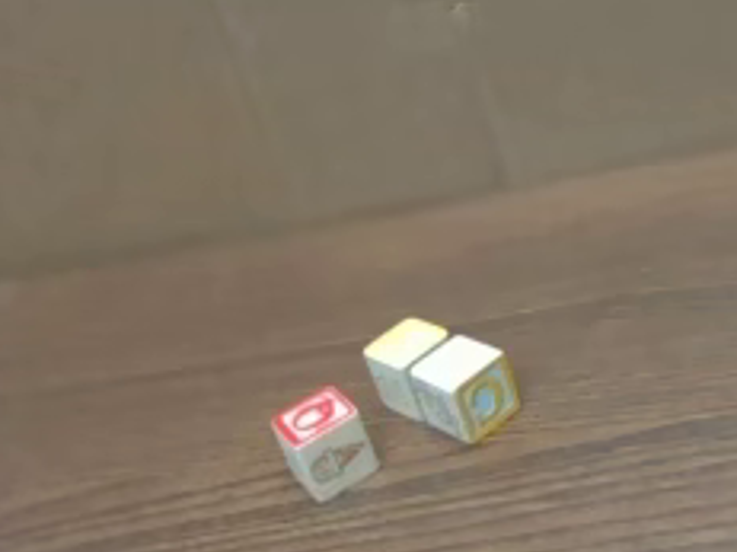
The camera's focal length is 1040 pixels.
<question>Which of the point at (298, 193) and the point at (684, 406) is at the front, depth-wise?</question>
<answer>The point at (684, 406) is in front.</answer>
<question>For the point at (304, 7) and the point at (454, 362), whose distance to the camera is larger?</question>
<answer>The point at (304, 7) is the farther one.</answer>
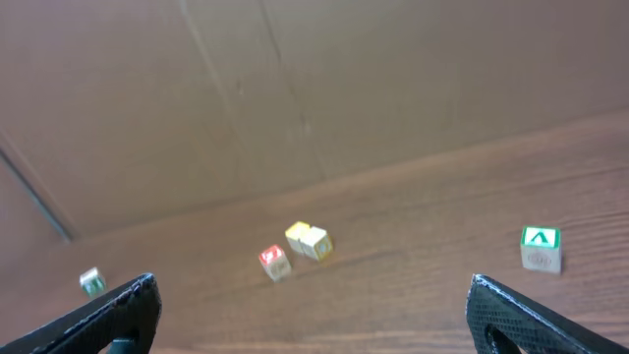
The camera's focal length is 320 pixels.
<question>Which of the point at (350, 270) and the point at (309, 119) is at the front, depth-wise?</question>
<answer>The point at (350, 270) is in front.</answer>
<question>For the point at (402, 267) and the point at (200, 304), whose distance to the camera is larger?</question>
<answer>The point at (200, 304) is the farther one.</answer>
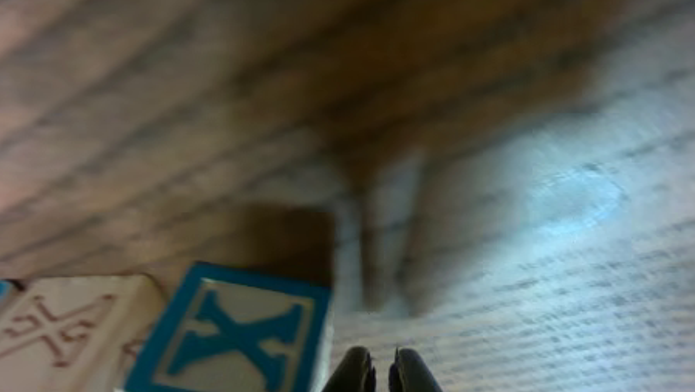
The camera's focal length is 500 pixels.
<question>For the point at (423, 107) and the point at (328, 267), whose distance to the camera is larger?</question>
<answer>The point at (328, 267) is the farther one.</answer>
